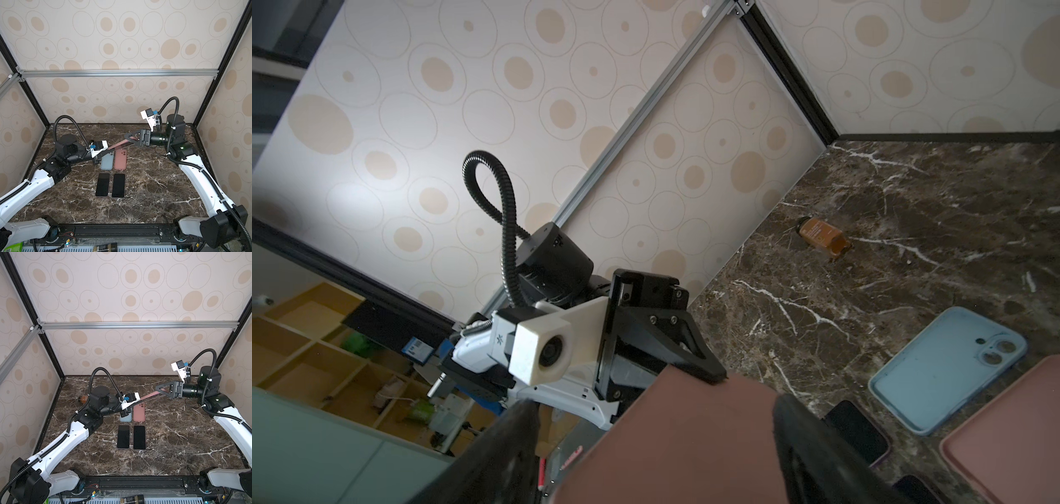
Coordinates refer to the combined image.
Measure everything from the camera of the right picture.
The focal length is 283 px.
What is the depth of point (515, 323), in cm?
16.9
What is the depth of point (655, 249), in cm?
80.7
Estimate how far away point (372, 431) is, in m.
1.940
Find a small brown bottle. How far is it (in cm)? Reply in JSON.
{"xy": [823, 235], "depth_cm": 53.9}
